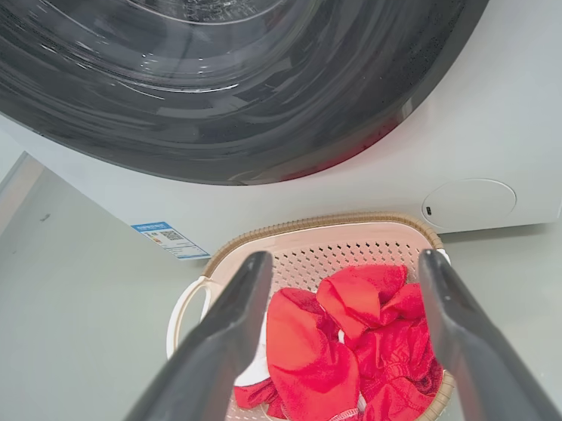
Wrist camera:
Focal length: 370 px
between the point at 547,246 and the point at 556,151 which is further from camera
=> the point at 547,246
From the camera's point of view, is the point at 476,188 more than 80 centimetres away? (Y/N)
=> N
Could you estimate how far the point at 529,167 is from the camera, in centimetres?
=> about 35.1 centimetres
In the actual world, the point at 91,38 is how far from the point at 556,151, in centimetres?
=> about 44.9 centimetres
